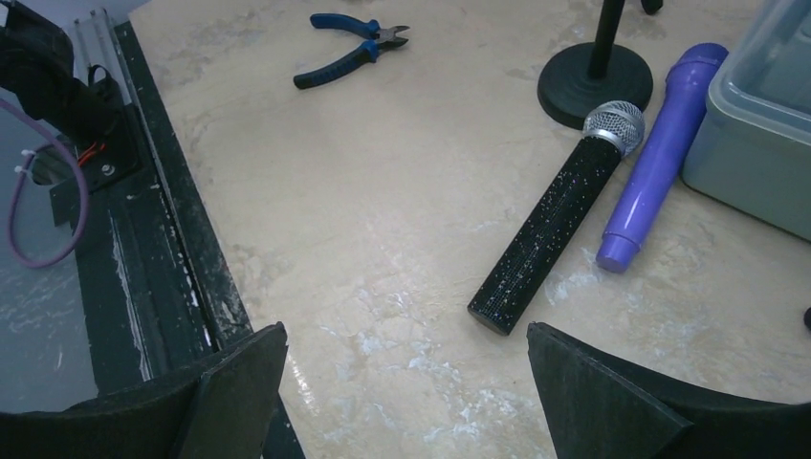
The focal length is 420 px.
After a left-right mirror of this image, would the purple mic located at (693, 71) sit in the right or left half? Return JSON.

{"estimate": "left"}

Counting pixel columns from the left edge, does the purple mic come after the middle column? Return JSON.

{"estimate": "yes"}

